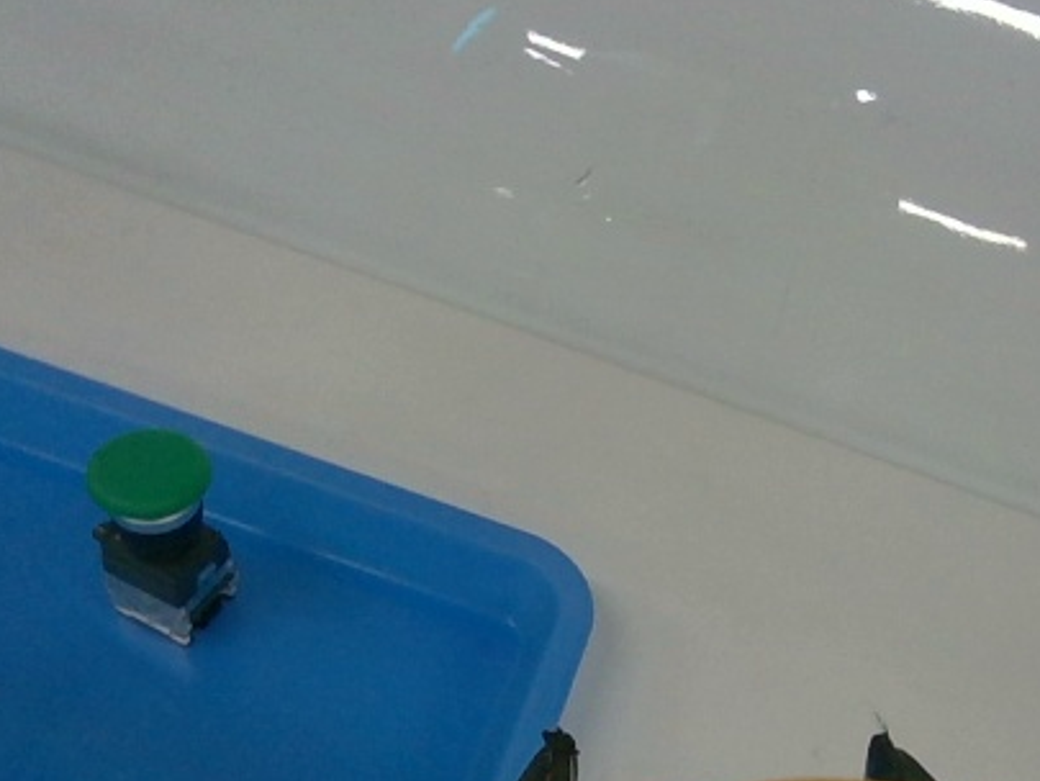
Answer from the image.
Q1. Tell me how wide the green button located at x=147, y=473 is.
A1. approx. 36 mm

